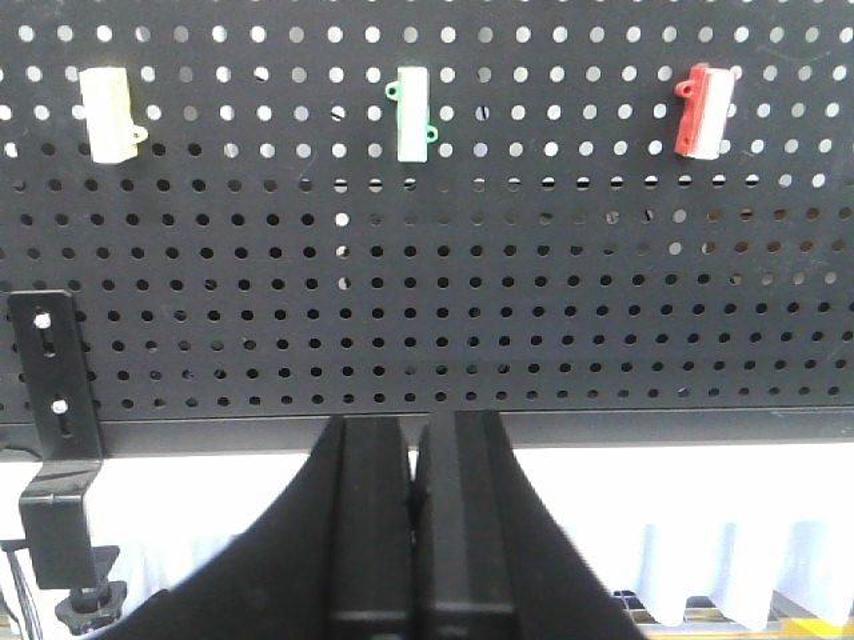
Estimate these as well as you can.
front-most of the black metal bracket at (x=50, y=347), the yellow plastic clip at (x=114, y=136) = The yellow plastic clip
